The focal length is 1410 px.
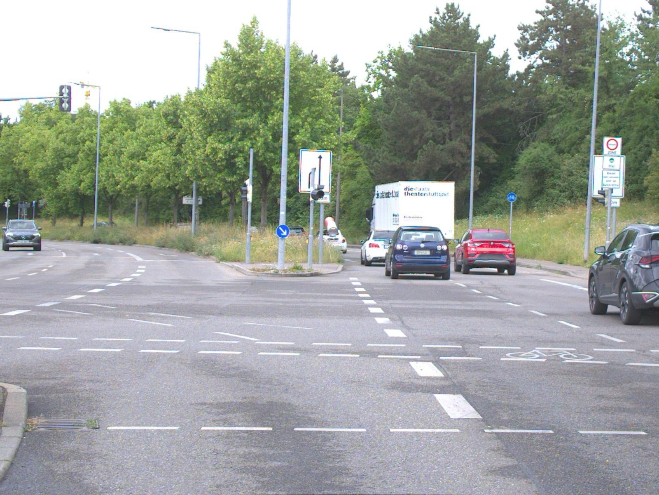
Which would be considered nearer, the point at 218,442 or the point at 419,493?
the point at 419,493

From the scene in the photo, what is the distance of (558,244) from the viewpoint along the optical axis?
218 feet

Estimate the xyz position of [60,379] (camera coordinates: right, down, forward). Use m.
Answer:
(-2.52, 1.23, 13.27)

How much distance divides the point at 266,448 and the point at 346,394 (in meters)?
2.88

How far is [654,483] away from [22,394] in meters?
5.10

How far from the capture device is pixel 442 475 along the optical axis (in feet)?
28.1

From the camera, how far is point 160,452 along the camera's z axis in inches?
369

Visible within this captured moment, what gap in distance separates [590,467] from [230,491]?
2360 mm

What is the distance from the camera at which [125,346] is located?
56.6 ft

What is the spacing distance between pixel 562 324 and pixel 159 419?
42.7 feet

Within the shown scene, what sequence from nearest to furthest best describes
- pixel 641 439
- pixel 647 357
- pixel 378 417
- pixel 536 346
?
pixel 641 439 < pixel 378 417 < pixel 647 357 < pixel 536 346

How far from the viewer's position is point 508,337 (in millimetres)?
19704

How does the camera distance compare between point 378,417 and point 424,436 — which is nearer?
point 424,436

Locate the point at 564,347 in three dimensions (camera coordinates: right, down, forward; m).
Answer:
(3.02, 1.27, 18.12)

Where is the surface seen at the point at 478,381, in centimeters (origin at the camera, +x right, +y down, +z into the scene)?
(145, 129, 1372)

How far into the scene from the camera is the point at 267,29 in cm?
6348

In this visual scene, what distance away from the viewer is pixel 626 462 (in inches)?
360

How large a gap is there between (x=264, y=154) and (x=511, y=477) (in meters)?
44.1

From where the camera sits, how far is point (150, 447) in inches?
379

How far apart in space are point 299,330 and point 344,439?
35.1 ft

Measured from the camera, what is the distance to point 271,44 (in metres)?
62.8

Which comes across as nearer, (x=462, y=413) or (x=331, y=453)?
(x=331, y=453)

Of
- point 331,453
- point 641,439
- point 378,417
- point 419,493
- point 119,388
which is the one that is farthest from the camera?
point 119,388
